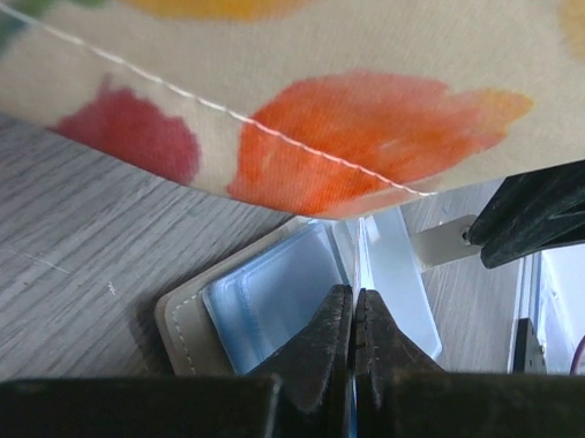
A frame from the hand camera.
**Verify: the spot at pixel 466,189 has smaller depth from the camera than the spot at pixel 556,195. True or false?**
False.

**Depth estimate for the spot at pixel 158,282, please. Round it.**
The camera is separated from the spot at pixel 158,282 by 5 inches.

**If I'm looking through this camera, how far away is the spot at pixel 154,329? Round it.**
The estimated depth of the spot at pixel 154,329 from the camera is 5 inches.

